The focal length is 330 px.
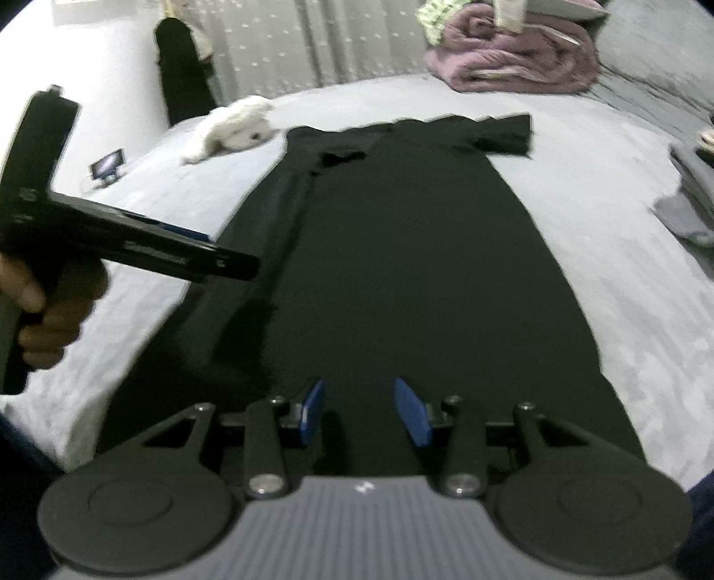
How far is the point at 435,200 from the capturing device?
0.319m

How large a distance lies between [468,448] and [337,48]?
274.8 cm

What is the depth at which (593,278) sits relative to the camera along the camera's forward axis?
0.685 feet

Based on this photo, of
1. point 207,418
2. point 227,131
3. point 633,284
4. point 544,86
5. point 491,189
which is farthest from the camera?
point 544,86

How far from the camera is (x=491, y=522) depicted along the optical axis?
0.145ft

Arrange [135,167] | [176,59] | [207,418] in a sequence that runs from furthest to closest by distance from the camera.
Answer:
[176,59], [135,167], [207,418]

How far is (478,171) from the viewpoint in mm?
355

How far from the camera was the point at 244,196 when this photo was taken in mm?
432

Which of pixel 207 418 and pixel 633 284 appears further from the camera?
pixel 633 284

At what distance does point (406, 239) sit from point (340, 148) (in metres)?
0.276

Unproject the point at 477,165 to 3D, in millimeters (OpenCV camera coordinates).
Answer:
(140, -175, 368)

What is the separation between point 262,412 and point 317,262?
198mm

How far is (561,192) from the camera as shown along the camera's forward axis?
306mm

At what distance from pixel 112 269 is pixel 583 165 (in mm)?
671

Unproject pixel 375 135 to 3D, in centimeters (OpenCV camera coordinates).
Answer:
(1.9, -29.5, 51.5)

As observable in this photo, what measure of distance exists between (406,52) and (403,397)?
8.815 ft

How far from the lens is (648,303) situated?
0.585ft

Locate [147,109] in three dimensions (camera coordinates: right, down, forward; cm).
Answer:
(-167.3, -152.0, 179.5)

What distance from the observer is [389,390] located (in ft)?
0.586

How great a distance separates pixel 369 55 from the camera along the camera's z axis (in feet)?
6.506

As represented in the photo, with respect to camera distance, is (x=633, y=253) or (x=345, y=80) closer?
(x=633, y=253)

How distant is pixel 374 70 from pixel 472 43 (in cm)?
170.1

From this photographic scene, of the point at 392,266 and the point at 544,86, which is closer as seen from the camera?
the point at 392,266
